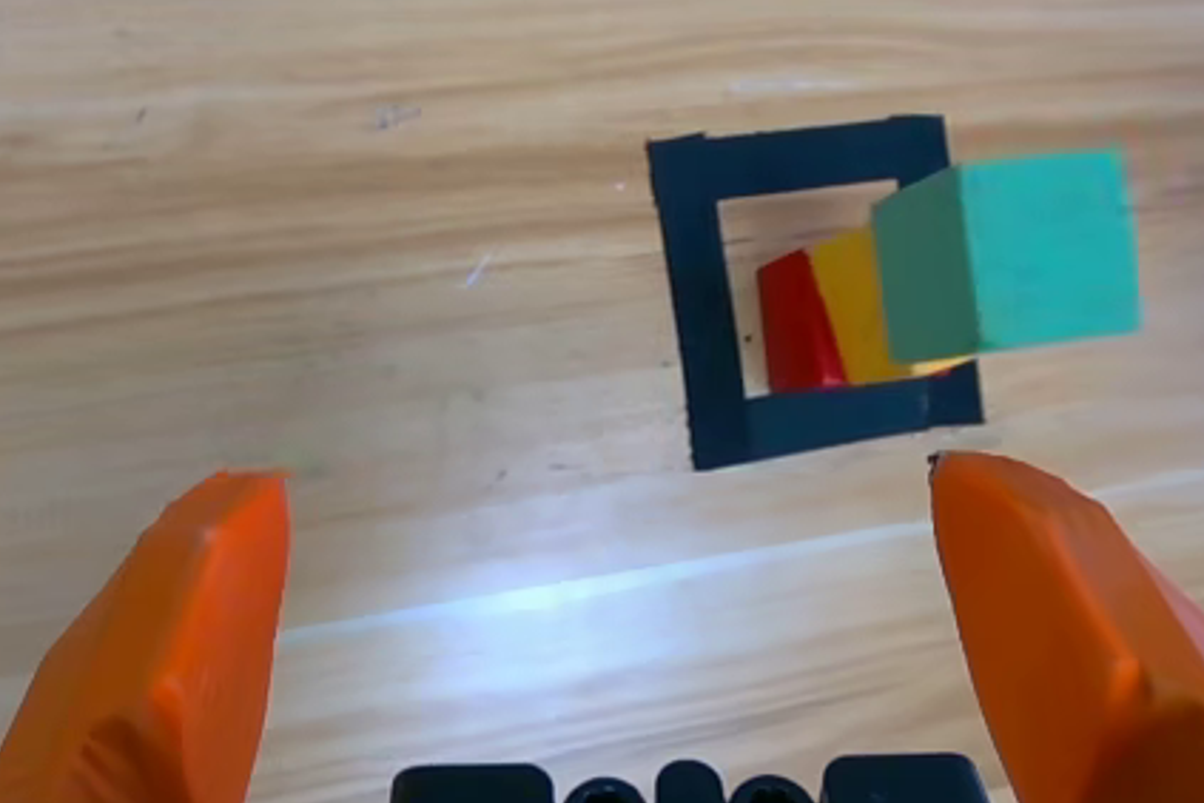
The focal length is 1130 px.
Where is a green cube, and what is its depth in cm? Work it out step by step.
Position in the image: (1006, 254)
Endpoints: (881, 272), (1135, 236)
Span in pixels = sqrt((1135 - 881)^2 + (272 - 236)^2) = 257 px
Actual span: about 5.5 cm
Distance = focal length * actual span / span in pixels = 1130 * 5.5 / 257 = 24.2 cm
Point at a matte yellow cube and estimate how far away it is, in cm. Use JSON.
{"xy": [846, 269], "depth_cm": 29.6}
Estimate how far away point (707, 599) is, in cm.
34.8
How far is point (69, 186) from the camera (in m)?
0.315
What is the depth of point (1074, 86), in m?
0.377
